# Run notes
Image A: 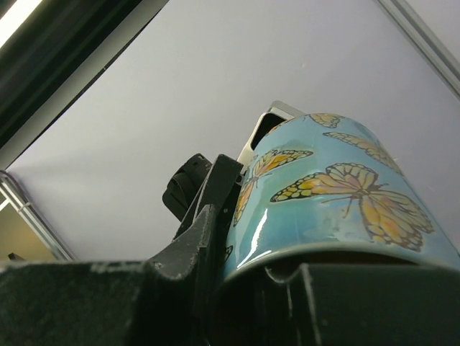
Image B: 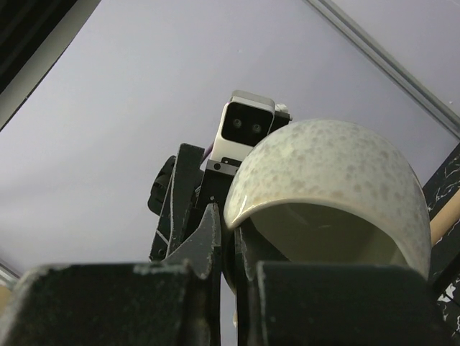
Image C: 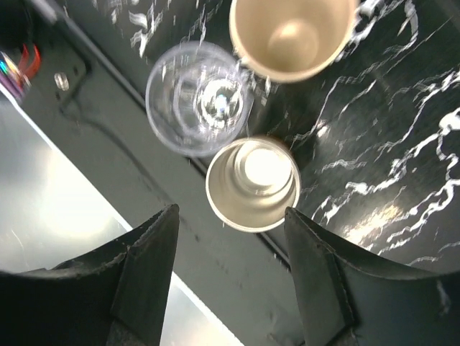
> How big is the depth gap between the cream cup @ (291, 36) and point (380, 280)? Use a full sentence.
With point (380, 280) set to zero depth, the cream cup @ (291, 36) sits at 21.4 cm.
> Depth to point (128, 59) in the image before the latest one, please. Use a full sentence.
The distance between the camera and point (128, 59) in the image before the latest one comes out to 69.9 cm.
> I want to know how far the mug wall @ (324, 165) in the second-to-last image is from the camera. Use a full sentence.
Seen from the camera, the mug wall @ (324, 165) in the second-to-last image lies at a depth of 10.9 cm.
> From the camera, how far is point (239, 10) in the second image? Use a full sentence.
The camera is separated from point (239, 10) in the second image by 70.4 cm.
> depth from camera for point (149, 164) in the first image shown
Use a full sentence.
The distance between the lens and point (149, 164) in the first image shown is 74.1 cm.
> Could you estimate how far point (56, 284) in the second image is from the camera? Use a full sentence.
The distance from the camera to point (56, 284) in the second image is 3.2 cm.
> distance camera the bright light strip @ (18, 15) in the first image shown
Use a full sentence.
The distance between the camera and the bright light strip @ (18, 15) in the first image shown comes out to 154.9 cm.
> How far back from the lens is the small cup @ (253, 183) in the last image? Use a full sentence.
The camera is separated from the small cup @ (253, 183) in the last image by 30.2 cm.
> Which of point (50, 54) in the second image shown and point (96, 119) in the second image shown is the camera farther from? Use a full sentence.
Ranking point (50, 54) in the second image shown and point (96, 119) in the second image shown by depth, the farther comes out as point (50, 54) in the second image shown.
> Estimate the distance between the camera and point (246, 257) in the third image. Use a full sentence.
Relative to the camera, point (246, 257) in the third image sits at a depth of 33.8 cm.
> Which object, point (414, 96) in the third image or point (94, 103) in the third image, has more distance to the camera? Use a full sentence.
Of point (414, 96) in the third image and point (94, 103) in the third image, the one sitting further away is point (94, 103) in the third image.
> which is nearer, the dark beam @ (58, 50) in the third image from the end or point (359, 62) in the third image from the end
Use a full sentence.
Out of the dark beam @ (58, 50) in the third image from the end and point (359, 62) in the third image from the end, closest to the camera is point (359, 62) in the third image from the end.
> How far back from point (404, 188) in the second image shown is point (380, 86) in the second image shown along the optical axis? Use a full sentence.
Compared with point (404, 188) in the second image shown, point (380, 86) in the second image shown is farther from the lens by 62.2 cm.
